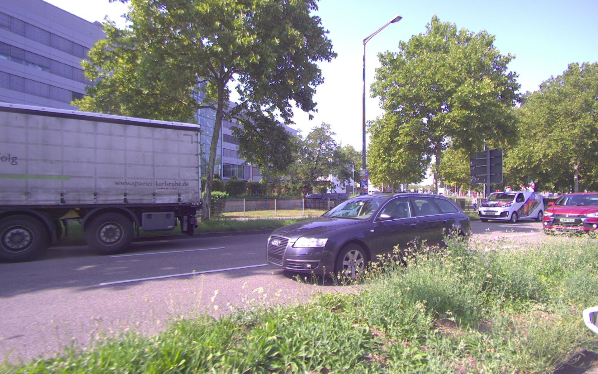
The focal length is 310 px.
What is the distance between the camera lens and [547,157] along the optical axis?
33010 millimetres

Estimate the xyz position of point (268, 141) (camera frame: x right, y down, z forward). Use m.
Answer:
(-1.65, -2.30, 15.41)

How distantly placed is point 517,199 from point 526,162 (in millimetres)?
19376

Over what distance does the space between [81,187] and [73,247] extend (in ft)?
8.41

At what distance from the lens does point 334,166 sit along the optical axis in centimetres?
3190

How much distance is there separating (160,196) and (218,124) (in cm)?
650

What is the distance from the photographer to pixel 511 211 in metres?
18.3

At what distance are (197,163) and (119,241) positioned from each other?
111 inches

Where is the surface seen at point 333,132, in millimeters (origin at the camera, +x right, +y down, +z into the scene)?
(3345, -5683, 31905)

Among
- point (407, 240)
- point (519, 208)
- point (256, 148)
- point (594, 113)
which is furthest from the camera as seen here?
point (594, 113)

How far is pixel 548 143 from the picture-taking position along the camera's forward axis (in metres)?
32.4

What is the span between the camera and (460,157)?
1680 inches

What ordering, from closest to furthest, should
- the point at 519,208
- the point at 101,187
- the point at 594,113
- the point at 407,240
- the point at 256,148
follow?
1. the point at 407,240
2. the point at 101,187
3. the point at 256,148
4. the point at 519,208
5. the point at 594,113

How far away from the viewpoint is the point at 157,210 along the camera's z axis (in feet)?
28.0

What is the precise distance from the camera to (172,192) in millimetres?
8632

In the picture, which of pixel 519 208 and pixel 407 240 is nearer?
pixel 407 240

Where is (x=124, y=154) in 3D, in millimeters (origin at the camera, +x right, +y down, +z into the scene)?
(-4642, -886, 8051)

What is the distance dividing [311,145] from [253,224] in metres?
19.7

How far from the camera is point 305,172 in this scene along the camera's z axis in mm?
31636

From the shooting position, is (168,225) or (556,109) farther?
(556,109)

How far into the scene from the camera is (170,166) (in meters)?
8.60

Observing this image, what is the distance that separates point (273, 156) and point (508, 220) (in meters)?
14.3
